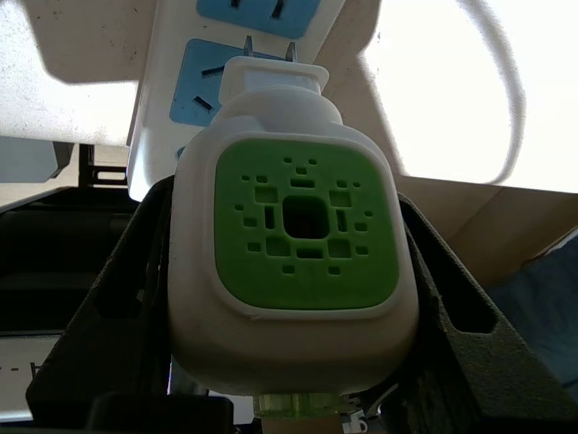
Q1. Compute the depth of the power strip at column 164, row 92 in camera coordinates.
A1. 16.5 cm

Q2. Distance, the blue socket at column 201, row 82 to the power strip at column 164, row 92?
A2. 1.6 cm

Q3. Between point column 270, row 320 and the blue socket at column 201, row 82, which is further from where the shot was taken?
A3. The blue socket at column 201, row 82

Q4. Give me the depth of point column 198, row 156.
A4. 8.7 cm

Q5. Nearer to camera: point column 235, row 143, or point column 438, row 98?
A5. Point column 235, row 143

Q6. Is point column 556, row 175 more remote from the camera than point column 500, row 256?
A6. No

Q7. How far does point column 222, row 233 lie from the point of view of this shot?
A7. 7.8 cm

